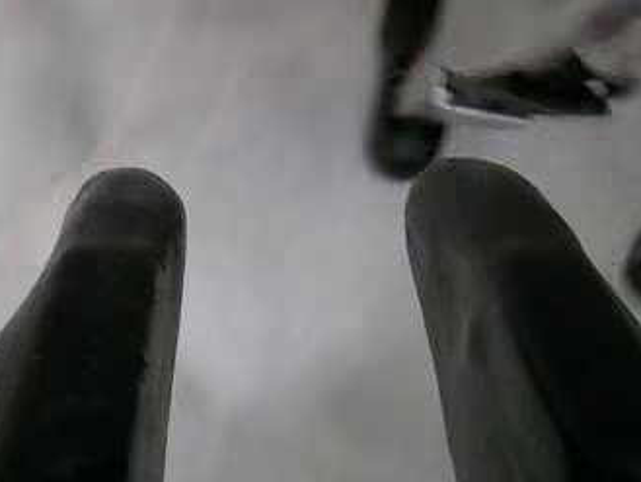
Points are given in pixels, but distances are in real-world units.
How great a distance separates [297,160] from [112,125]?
14.5cm

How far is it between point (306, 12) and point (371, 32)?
51 millimetres

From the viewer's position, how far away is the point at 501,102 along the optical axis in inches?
12.92

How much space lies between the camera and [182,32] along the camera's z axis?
1.907 feet

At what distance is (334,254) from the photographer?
63.0 centimetres

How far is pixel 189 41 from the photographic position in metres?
0.583

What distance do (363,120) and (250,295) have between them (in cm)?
16.3

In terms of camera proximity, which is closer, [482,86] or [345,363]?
[482,86]

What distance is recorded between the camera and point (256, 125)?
0.602m

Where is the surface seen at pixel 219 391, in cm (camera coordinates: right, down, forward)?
(-8.3, 12.0, 64.7)

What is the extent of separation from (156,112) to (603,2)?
0.420 meters

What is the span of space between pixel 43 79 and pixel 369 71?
249 mm

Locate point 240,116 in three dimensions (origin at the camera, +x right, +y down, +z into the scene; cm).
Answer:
(-6.2, -9.6, 59.9)

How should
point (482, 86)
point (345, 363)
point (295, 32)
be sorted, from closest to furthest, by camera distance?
point (482, 86), point (295, 32), point (345, 363)

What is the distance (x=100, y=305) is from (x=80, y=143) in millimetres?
559

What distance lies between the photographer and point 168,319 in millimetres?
78

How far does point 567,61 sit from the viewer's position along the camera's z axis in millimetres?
291

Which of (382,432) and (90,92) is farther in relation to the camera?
(382,432)

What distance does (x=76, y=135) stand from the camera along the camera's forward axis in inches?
23.40

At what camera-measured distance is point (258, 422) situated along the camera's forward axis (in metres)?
0.655

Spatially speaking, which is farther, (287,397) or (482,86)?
(287,397)

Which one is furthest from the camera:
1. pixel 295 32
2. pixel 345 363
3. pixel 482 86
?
pixel 345 363

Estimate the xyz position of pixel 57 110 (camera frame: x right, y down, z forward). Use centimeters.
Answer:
(-20.3, -10.0, 58.9)
